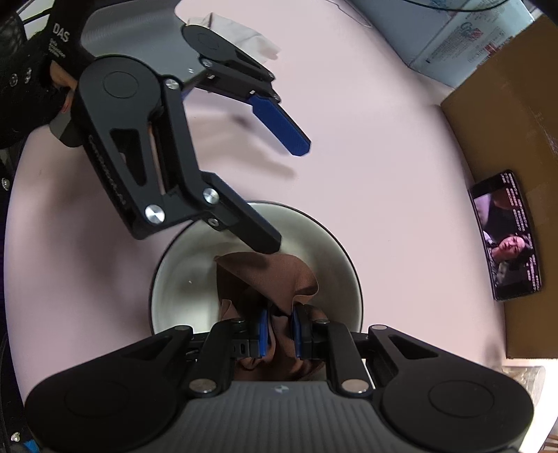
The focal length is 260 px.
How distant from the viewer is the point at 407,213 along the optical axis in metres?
0.239

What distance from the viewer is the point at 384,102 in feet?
0.894

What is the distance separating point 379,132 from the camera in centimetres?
25.5

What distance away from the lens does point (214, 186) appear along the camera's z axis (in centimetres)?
10.6

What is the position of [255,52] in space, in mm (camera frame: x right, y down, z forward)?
(-27, -211, 225)

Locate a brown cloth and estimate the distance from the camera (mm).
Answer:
(279, 275), 126 mm

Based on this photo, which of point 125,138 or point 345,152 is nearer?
point 125,138

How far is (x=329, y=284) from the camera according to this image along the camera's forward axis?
138mm

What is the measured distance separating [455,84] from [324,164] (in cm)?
42.4

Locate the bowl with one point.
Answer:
(181, 289)

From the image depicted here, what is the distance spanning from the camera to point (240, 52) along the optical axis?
0.137m

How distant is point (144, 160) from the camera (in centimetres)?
8.3

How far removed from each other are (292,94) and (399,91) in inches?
6.99

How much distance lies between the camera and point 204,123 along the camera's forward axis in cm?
19.4

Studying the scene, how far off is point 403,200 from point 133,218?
0.240 meters

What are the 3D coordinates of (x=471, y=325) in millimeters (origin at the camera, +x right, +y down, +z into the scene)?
(227, 93, 238)

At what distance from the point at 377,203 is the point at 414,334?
0.129 m

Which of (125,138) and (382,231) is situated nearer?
(125,138)

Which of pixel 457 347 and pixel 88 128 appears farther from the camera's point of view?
pixel 457 347
